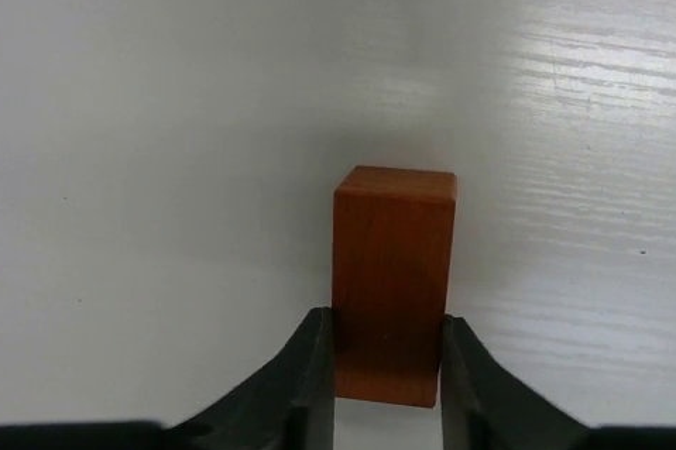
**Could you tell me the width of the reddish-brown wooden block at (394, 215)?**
Roughly 28 mm.

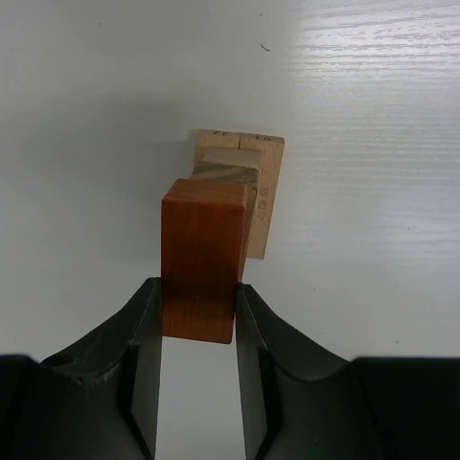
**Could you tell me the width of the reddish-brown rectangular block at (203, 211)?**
Roughly 29 mm.

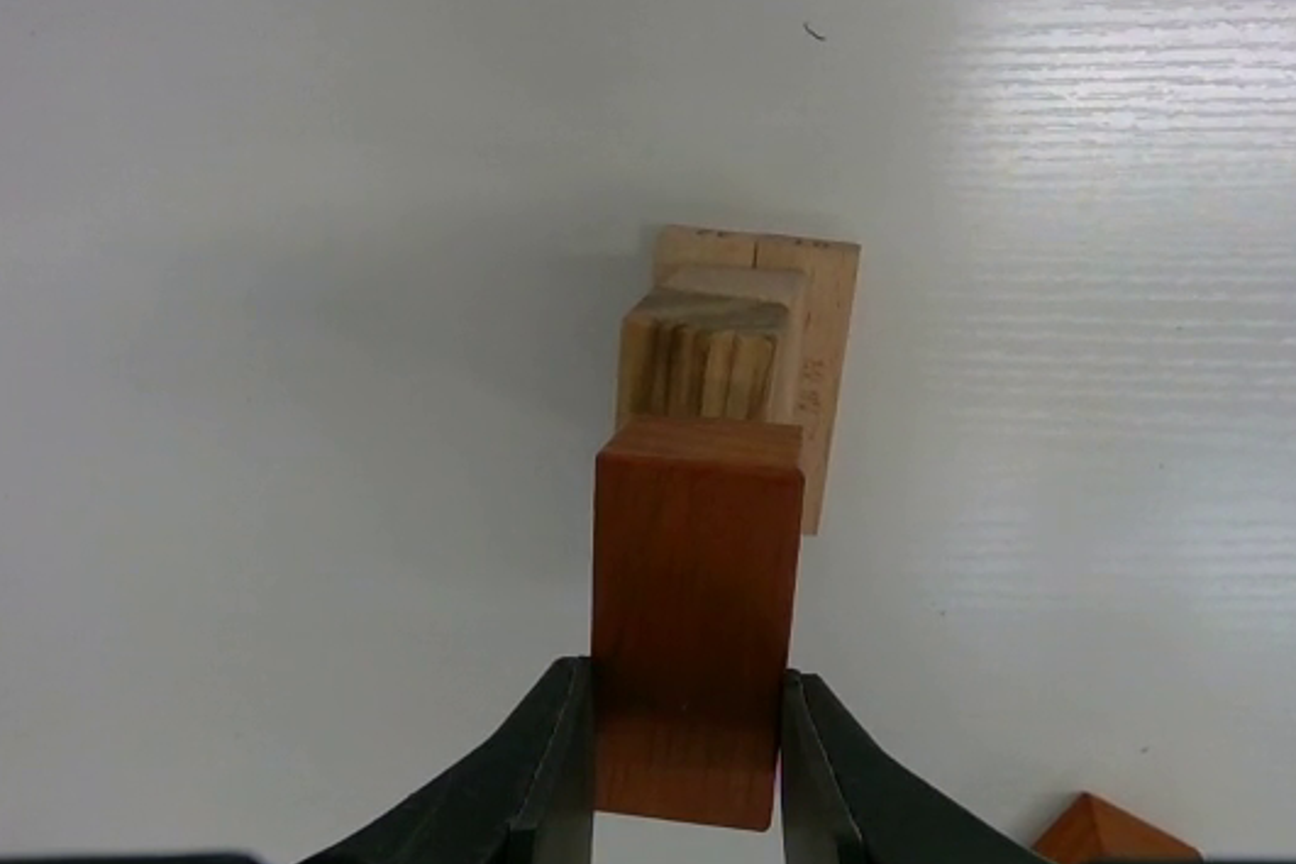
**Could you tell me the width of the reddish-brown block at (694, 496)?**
Roughly 28 mm.

